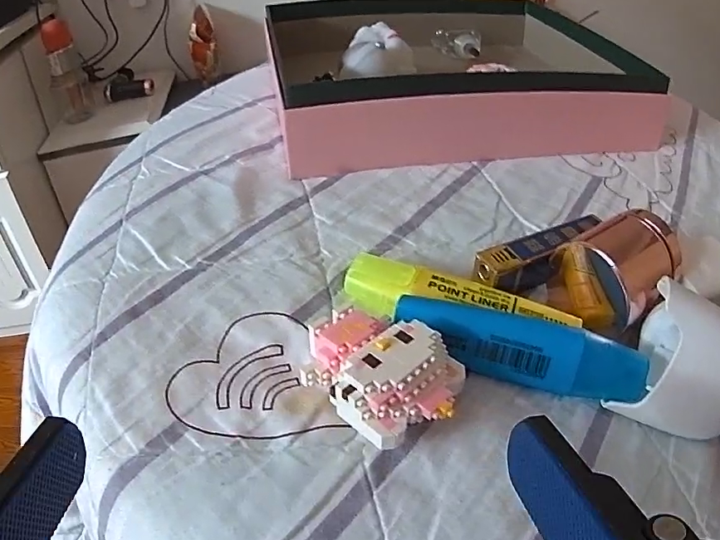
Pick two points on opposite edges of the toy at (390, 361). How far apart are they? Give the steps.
Actual span ≈ 4.2 cm
Edge pixels: (342, 418), (423, 324)
Span in the image = √((423 − 342)² + (418 − 324)²) = 124 px
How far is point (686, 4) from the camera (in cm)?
122.6
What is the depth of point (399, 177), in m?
0.291
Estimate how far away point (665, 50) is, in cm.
134.9
